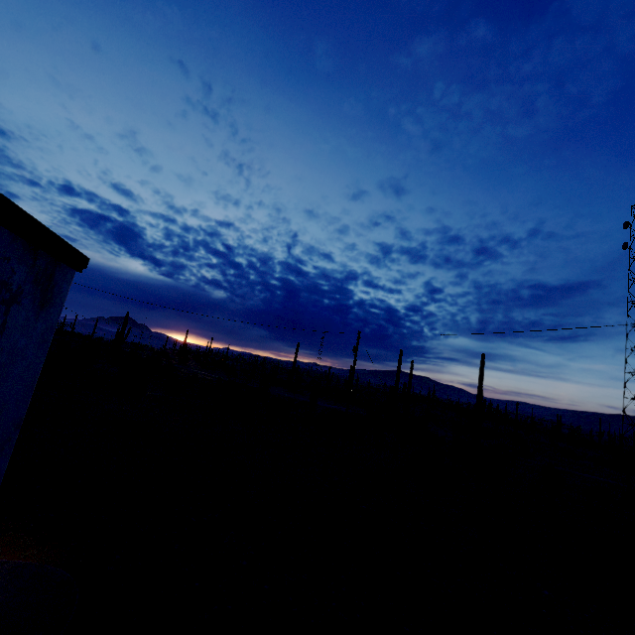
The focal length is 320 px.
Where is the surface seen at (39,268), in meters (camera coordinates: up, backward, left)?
(0.63, -4.10, 3.59)

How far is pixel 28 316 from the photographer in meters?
4.11

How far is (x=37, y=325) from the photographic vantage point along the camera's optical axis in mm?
4328

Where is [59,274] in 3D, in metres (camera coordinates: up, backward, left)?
(0.62, -4.54, 3.70)

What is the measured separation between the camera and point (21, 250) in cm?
372

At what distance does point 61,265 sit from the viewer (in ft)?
14.9

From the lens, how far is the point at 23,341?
412 cm

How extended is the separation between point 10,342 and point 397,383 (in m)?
34.8

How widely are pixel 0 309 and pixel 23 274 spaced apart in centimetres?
49

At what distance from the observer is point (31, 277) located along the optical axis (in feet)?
13.1

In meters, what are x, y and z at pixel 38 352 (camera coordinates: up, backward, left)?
(-0.50, -4.49, 3.95)

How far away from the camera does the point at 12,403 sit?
165 inches

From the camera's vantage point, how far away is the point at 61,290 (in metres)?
4.68

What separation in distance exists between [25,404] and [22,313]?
1430mm

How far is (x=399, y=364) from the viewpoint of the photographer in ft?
118
